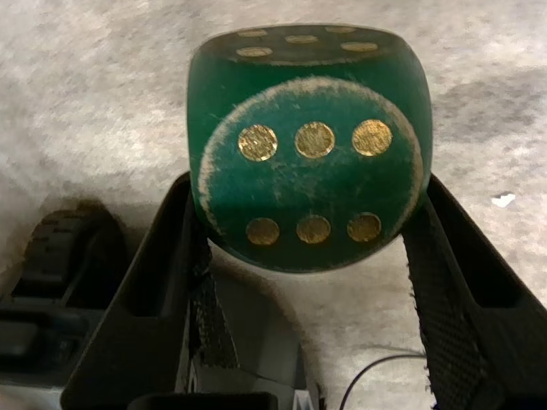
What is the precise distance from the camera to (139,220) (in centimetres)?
52.7

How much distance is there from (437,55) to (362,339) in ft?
1.257

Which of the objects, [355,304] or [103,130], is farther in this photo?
[355,304]

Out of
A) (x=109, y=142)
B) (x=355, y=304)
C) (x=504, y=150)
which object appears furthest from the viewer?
(x=355, y=304)

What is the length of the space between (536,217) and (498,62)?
0.550 ft

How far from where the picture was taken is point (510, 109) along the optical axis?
36.9 cm

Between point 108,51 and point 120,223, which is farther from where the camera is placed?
point 120,223

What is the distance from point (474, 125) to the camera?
0.383 meters

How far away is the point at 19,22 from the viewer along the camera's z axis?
15.62 inches

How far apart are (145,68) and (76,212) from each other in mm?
196

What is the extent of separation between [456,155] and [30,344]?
407 millimetres

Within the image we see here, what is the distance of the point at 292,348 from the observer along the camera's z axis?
54.4 cm

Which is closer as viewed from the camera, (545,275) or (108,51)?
(108,51)

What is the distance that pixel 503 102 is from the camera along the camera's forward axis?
0.367 m

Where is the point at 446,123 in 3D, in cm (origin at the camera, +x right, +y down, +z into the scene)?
(15.1, -7.2, 38.7)

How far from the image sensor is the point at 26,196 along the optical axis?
535mm

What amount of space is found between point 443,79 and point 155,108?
0.264m

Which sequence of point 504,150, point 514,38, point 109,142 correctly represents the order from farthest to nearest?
point 109,142
point 504,150
point 514,38

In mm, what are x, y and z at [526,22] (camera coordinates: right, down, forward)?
(188, -136, 328)

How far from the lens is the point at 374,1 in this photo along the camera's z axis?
0.337 meters

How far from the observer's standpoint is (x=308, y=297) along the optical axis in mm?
561

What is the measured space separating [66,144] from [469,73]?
40.2 centimetres

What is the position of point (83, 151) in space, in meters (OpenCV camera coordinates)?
(-0.207, -0.059, 0.477)
